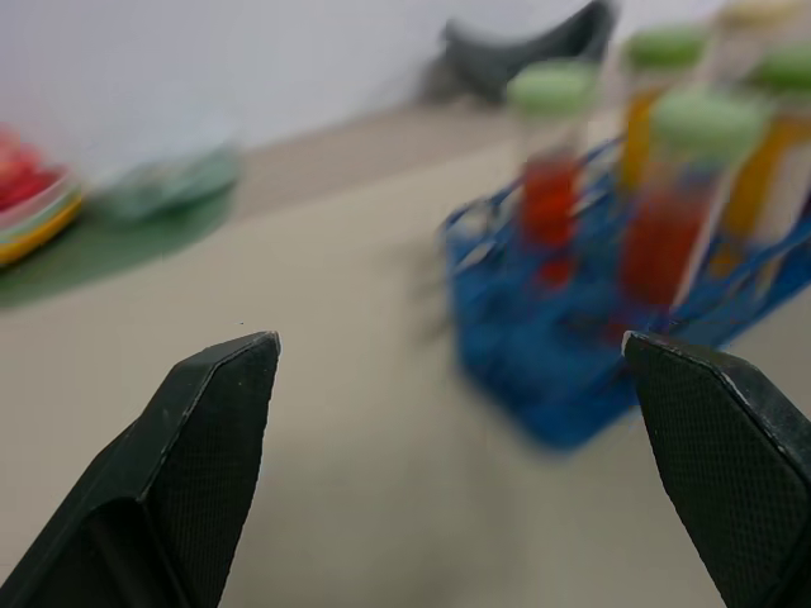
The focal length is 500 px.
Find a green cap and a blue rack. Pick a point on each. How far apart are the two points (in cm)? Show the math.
Green cap: at (550, 89), depth ≈ 20.4 cm
Blue rack: at (539, 345), depth ≈ 21.5 cm
Difference across the image ≈ 10.6 cm
Depth difference = 21.5 - 20.4 = 1.1 cm
Distance = sqrt(difference across the image^2 + depth difference^2) = sqrt(10.6^2 + 1.1^2) = 10.7 cm
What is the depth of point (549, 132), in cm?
21.1
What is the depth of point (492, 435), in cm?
21.5
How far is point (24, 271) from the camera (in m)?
0.429
